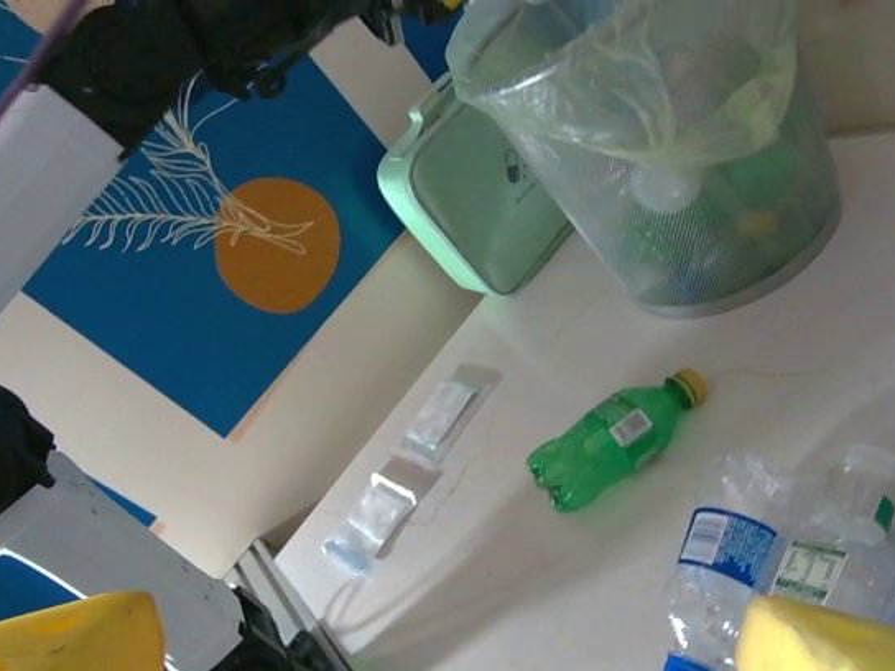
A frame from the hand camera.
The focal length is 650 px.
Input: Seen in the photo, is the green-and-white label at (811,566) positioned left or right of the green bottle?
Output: right
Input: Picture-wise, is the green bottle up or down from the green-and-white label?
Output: up
